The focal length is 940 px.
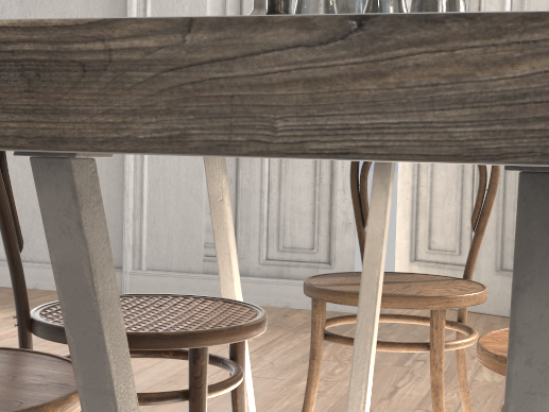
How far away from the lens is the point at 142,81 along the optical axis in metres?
0.21

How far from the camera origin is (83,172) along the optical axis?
0.75 meters

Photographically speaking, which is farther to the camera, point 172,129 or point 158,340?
point 158,340

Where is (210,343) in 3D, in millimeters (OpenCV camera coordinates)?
(-108, 233, 1603)

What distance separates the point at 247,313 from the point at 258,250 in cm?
289

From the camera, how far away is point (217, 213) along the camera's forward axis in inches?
81.7

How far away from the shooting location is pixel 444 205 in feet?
15.4

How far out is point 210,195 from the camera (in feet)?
6.76

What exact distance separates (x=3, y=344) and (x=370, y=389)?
7.23 ft

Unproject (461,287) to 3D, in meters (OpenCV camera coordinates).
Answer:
(0.44, 0.19, 2.21)

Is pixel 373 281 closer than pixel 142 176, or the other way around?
pixel 373 281

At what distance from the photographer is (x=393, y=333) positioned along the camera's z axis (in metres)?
3.99

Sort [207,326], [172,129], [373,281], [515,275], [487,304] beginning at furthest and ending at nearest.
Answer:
[487,304] > [373,281] > [207,326] > [515,275] > [172,129]

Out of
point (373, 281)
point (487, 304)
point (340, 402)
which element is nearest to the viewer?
point (373, 281)

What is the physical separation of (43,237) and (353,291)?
327cm

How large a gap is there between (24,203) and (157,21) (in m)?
5.04

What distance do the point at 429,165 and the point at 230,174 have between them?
3.29ft

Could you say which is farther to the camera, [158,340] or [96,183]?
[158,340]

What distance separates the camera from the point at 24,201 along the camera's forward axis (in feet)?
16.7

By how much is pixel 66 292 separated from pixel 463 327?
65.5 inches

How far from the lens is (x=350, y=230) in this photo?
4534mm

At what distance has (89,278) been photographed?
2.54 feet

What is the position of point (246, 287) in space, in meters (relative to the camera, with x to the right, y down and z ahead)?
(-0.14, 0.40, 4.66)
